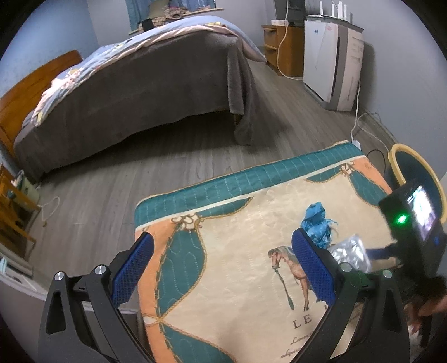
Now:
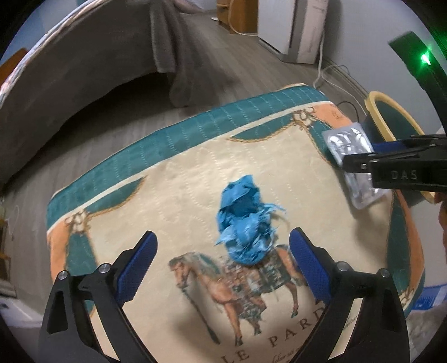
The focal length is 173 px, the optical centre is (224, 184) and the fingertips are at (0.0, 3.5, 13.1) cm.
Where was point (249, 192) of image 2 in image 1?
[320, 211]
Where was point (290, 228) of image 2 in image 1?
[338, 236]
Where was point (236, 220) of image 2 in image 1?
[313, 226]
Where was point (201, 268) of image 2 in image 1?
[288, 256]
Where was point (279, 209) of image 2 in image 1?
[334, 222]
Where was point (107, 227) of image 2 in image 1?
[219, 228]
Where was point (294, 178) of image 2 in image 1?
[340, 207]
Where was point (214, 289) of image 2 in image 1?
[296, 269]
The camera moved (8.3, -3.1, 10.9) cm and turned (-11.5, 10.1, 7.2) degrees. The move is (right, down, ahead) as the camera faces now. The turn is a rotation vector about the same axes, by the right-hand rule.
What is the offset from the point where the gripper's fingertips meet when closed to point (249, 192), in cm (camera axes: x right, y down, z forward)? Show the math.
Match in image 1: (320, 211)
Lens distortion: too large to triangulate
Estimated depth ~ 14.3 cm
Right of the camera = (x - centre x) * depth / focal length = (249 - 224) * 14.3 / 173 = 2.1 cm
Down from the camera = (y - centre y) * depth / focal length = (192 - 184) * 14.3 / 173 = 0.7 cm
From the fingertips = (right, down, depth) - fingertips = (2.1, 0.7, 14.3) - (0.0, 3.5, 13.1) = (2.1, -2.8, 1.2) cm
Between the fingers? no
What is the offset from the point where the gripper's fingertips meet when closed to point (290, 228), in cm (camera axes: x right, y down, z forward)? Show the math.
Match in image 1: (338, 236)
Lens distortion: too large to triangulate
Estimated depth ~ 15.6 cm
Right of the camera ~ 6.5 cm
Down from the camera ~ 4.3 cm
From the fingertips = (right, down, depth) - fingertips = (6.5, 4.3, 15.6) - (0.0, 3.5, 13.1) = (6.5, 0.8, 2.5) cm
Between the fingers? no
